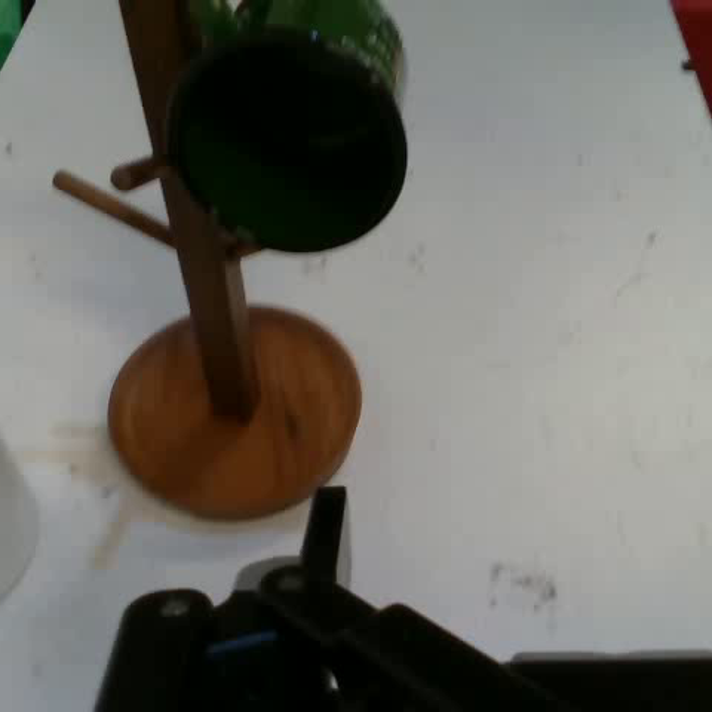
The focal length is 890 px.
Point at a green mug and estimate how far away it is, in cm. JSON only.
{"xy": [285, 137], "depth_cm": 38.8}
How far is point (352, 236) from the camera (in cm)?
35.3
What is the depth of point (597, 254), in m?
0.623
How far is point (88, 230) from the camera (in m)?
0.658
